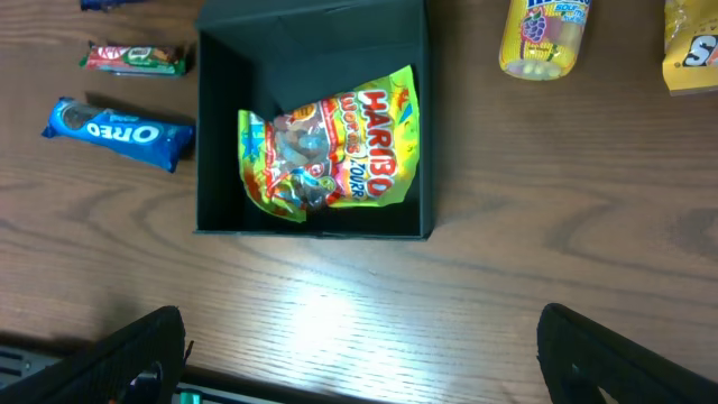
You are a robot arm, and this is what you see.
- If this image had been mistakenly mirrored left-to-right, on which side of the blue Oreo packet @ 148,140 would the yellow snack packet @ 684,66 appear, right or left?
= left
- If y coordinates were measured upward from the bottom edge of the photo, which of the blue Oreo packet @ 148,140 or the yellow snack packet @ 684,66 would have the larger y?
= the yellow snack packet
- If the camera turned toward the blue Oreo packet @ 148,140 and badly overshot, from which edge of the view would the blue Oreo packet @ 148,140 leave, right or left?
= right
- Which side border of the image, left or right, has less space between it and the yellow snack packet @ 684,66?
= right
